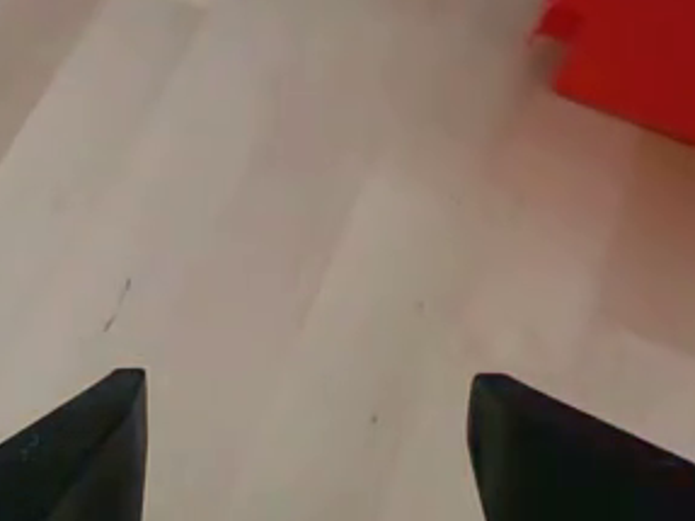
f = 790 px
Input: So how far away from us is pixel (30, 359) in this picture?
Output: 0.273 metres
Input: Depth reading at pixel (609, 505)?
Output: 0.077 metres
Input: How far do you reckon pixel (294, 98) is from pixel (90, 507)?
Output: 0.272 metres
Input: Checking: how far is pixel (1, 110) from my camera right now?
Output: 0.314 metres
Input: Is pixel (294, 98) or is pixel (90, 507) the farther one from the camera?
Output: pixel (294, 98)
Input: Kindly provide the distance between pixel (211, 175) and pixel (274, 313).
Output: 0.064 metres
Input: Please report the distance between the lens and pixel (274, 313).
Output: 0.293 metres
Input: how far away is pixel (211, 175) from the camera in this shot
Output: 0.314 metres
